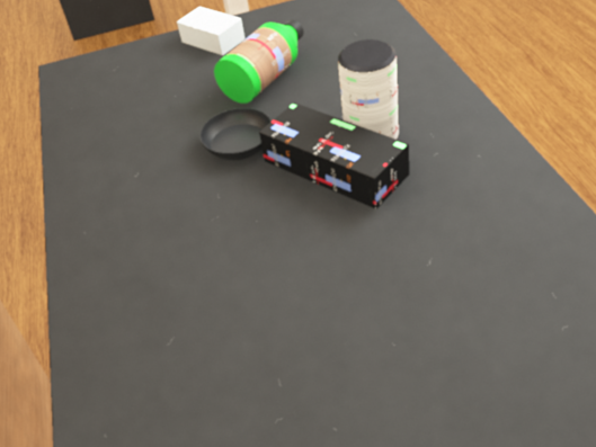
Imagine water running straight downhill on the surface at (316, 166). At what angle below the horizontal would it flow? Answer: 90°.
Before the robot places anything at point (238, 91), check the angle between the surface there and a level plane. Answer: 90°.
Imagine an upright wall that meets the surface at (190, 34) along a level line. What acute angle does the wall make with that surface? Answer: 0°.
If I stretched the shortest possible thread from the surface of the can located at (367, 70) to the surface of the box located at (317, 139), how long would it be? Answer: 0.005 metres.
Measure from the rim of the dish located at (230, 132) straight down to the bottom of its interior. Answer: 0.019 metres.
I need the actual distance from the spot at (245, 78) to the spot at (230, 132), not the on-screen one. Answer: 0.077 metres.
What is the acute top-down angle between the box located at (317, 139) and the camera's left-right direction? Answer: 38°.
